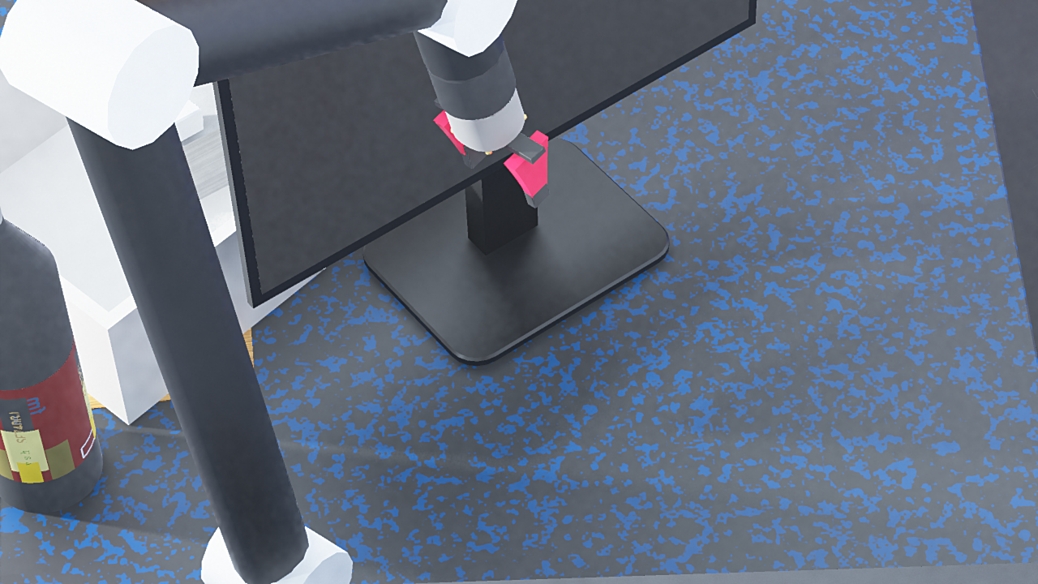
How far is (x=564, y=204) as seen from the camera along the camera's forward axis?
7.649 ft

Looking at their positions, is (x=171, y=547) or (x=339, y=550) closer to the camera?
(x=339, y=550)

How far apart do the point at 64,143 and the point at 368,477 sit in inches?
18.08

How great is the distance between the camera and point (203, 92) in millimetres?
2338

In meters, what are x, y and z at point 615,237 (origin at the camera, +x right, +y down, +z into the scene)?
(0.081, -0.046, 2.306)

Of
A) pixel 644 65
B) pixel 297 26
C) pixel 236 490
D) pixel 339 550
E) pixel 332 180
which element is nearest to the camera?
pixel 297 26

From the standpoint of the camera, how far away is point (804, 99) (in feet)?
7.933

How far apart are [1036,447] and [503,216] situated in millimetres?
473

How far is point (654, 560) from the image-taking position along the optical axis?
2.104 m

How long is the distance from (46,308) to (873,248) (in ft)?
2.338

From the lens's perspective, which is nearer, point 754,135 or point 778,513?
point 778,513

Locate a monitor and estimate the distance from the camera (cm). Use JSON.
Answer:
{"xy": [390, 163], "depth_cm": 212.0}

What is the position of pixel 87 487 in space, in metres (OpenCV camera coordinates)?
(-0.339, 0.154, 2.155)

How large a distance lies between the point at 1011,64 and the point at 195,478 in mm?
1474

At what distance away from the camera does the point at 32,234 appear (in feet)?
7.661

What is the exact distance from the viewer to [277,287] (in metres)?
2.129

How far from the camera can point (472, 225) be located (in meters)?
2.288

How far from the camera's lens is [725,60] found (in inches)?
96.53
